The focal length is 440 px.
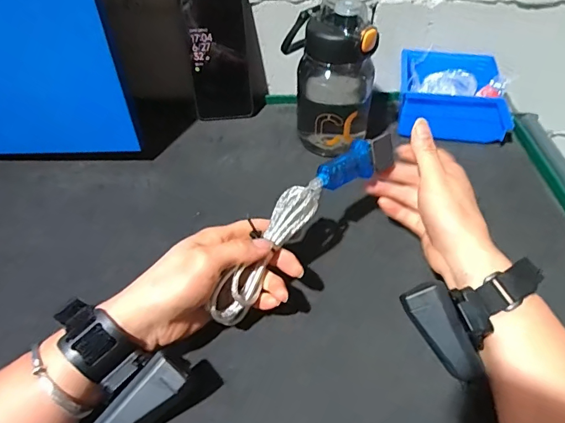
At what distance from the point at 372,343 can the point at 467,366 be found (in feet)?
0.310

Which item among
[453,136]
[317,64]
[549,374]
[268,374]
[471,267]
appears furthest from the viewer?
[453,136]

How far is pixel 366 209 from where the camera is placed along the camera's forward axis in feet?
1.571

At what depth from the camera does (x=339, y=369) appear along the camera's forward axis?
365 mm

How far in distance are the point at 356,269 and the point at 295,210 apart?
4.02 inches

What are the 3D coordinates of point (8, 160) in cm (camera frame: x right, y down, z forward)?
(-35.1, -6.4, 58.0)

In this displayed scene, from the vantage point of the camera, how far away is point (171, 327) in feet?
1.067

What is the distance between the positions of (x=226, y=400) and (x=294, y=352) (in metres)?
0.068

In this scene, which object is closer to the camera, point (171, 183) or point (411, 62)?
point (171, 183)

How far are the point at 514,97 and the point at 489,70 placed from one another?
0.167 m

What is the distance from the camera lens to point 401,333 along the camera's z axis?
0.382 m

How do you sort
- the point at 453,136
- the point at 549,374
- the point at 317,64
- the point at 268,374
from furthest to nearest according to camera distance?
the point at 453,136
the point at 317,64
the point at 268,374
the point at 549,374

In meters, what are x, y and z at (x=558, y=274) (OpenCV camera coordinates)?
(0.268, 0.062, 0.416)

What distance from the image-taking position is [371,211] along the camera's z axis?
47.6 cm

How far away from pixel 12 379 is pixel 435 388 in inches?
12.08

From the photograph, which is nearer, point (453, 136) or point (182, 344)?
point (182, 344)

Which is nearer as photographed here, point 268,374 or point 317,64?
point 268,374

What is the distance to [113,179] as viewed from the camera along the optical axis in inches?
20.33

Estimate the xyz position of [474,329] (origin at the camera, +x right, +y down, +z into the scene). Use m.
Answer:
(0.134, 0.083, 0.299)

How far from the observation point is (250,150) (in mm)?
563

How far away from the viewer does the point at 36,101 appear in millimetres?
866

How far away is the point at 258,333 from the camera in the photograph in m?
0.380

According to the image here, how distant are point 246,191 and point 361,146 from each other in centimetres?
16.2
